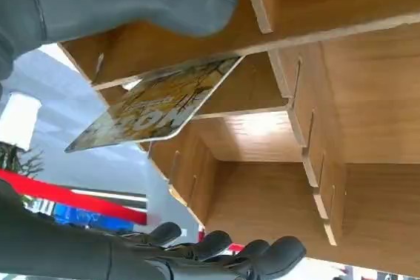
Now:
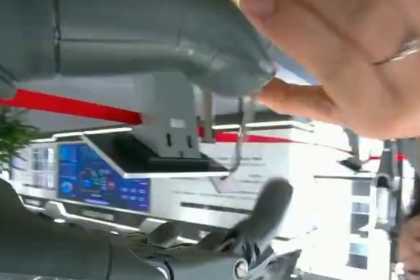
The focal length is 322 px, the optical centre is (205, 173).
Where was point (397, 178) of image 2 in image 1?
out of view
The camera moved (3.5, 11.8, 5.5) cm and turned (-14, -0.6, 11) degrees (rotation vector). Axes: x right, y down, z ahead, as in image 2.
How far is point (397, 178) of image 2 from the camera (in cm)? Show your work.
Same point in image 1: out of view, so can't triangulate
Estimated depth: about 173.0 cm
